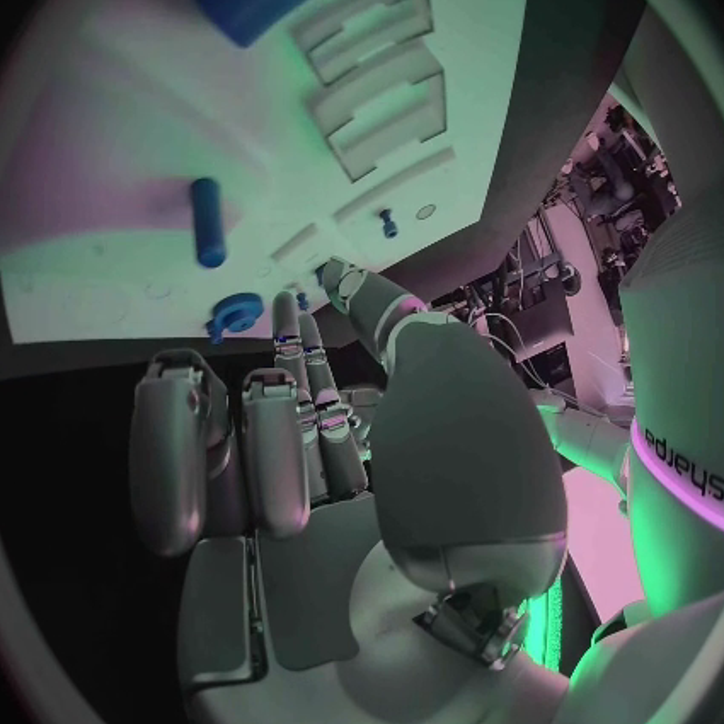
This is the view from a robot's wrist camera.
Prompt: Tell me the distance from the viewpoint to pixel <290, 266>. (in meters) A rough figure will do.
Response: Somewhere near 0.22 meters.

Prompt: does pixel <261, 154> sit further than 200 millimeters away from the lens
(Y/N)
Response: N

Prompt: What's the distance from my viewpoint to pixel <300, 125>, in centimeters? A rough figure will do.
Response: Estimated at 10 centimeters.

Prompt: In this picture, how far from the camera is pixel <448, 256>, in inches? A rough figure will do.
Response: It's 15 inches away.

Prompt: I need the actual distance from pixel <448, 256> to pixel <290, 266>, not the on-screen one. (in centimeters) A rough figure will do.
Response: 30 centimeters or so.

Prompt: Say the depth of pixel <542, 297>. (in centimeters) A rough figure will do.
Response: Pixel <542, 297> sits about 121 centimeters away.

